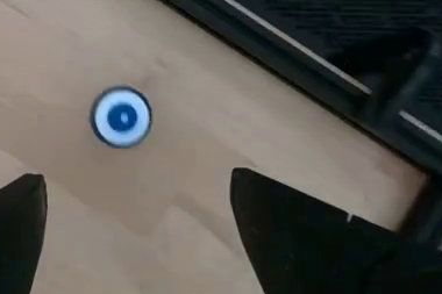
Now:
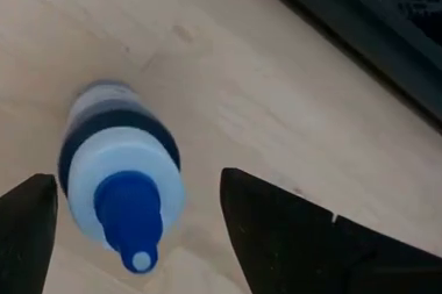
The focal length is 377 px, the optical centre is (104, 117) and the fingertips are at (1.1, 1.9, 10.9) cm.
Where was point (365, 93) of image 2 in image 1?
[289, 97]
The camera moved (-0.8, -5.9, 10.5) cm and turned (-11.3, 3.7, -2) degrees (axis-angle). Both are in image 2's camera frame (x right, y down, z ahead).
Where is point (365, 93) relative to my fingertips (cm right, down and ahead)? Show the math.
Match in image 1: (289, 97)
Lens distortion: small
Corrected for the turn = (289, 97) rotated by (11.3, -3.7, 2) degrees = (266, 29)
Disparity in x = 266 − 365 = -99 px
Pixels from centre = 266 − 104 = 162 px
Depth = (focal length × move right − pixels from centre × move ahead) ÷ disparity = (377 × (-0.8) − 162 × 10.5) ÷ (-99) = (-301.6 − 1701) ÷ (-99) = -2002.6 ÷ (-99) = 20.2 cm
Right of the camera = (x − centre x) × depth ÷ focal length = (365 − 104) × 20.2 ÷ 377 = 14.0 cm
Down from the camera = (y − centre y) × depth ÷ focal length = (93 − 117) × 20.2 ÷ 377 = -1.3 cm
Offset = (right, down, depth) − fingertips = (14.0, -1.3, 20.2) − (1.1, 1.9, 10.9) = (12.9, -3.2, 9.3) cm
Between the fingers? no
